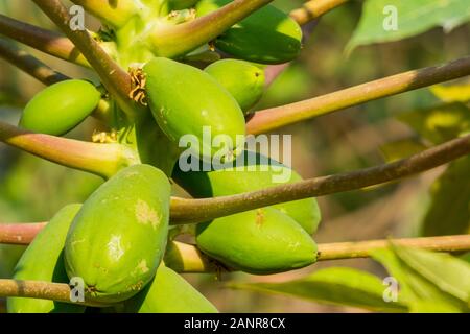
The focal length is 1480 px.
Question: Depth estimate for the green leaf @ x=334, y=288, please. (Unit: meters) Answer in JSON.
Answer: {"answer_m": 1.67}

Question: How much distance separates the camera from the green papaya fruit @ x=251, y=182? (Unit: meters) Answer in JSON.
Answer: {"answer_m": 1.63}

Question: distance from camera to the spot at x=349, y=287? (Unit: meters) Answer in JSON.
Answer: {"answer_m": 1.64}

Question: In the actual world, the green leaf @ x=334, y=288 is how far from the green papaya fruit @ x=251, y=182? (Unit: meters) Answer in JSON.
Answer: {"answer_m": 0.16}

